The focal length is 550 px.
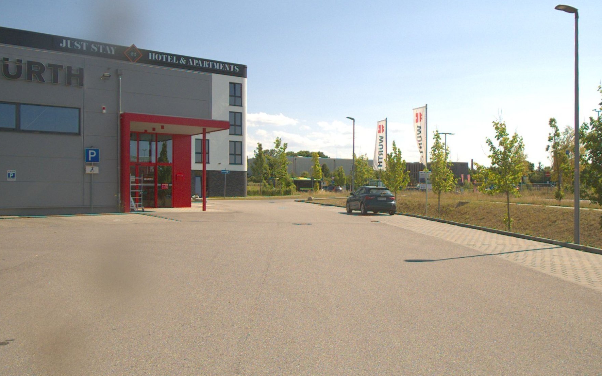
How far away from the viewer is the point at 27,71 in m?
23.4

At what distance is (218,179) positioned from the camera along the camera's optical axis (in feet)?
202

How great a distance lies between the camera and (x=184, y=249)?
12682 millimetres

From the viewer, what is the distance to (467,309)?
6.73m

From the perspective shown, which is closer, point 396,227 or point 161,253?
point 161,253

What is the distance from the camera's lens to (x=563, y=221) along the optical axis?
2677 centimetres

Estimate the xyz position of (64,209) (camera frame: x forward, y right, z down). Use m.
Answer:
(24.31, -10.32, 0.90)

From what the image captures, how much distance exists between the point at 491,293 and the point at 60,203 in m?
21.2

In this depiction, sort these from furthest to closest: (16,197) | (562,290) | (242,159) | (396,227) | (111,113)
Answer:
1. (242,159)
2. (111,113)
3. (16,197)
4. (396,227)
5. (562,290)

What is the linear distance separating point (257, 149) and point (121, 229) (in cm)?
5621

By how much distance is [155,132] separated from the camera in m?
30.3

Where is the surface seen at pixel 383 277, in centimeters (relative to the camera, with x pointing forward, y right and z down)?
(887, 133, 138)

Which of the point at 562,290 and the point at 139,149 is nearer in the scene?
the point at 562,290

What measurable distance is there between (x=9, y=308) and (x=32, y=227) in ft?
40.9

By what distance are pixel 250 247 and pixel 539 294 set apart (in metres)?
7.11

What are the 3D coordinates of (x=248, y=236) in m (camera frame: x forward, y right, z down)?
(15.68, -1.50, 1.32)

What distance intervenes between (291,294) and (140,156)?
24.6 metres

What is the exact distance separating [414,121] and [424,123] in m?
1.16

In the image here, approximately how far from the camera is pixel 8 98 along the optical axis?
2293 cm

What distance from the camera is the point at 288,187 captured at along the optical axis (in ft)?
226

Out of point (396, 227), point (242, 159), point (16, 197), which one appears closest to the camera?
point (396, 227)

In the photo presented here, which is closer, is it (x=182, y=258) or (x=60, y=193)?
(x=182, y=258)

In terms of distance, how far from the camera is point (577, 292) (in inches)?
302
